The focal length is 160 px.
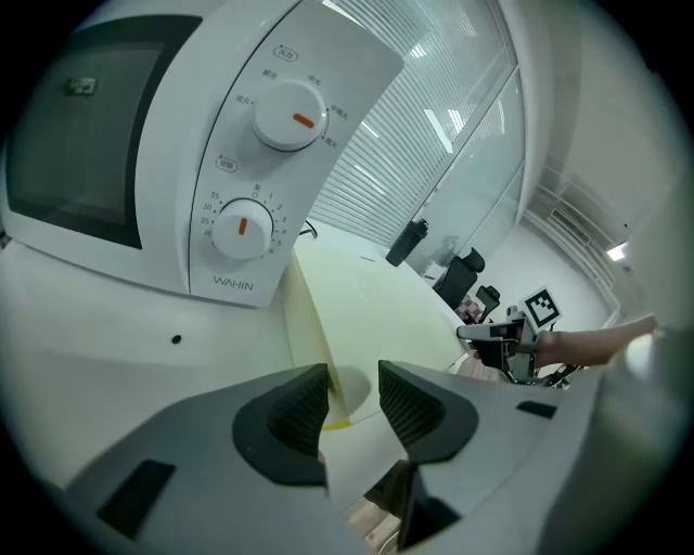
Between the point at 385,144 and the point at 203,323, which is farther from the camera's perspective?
the point at 385,144

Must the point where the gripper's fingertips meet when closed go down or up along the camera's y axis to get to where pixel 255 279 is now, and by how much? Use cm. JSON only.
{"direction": "up", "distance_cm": 5.3}

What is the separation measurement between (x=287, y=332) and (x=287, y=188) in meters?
0.139

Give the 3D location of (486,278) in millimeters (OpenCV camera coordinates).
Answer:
(2898, -16, 2852)

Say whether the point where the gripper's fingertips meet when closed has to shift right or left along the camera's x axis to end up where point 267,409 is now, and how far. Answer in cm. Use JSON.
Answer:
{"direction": "left", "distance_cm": 3.7}

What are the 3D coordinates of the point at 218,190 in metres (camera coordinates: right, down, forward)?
(-0.081, -0.055, 0.079)

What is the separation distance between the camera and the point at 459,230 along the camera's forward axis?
122.2 cm

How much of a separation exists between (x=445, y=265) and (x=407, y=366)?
181.2cm

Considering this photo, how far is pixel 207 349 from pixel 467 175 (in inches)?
51.80

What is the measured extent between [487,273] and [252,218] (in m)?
4.052

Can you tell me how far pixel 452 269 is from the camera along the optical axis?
1.438 m

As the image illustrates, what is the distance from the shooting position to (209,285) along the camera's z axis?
11.8 cm

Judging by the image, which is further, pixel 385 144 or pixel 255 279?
pixel 385 144

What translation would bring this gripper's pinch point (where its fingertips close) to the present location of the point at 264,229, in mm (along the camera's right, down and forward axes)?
(-62, -85, -15)

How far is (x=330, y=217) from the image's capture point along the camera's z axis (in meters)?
0.607

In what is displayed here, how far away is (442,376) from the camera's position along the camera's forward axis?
66 millimetres

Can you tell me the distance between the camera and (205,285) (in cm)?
11.6

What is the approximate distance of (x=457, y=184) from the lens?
0.810m

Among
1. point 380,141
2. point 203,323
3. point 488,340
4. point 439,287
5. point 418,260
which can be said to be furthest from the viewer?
point 439,287

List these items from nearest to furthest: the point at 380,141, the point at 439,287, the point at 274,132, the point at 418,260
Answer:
the point at 274,132 → the point at 380,141 → the point at 418,260 → the point at 439,287

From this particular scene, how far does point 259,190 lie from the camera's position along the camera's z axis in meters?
0.090

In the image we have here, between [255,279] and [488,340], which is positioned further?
[488,340]

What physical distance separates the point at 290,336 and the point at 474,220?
1.761 metres

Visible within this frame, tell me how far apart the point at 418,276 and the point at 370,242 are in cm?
28.6

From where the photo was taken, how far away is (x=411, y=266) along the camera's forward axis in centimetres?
121.7

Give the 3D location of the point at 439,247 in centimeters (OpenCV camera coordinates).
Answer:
(76.0, -26.0, 125.0)

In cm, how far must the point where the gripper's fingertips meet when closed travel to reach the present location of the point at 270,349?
9.3
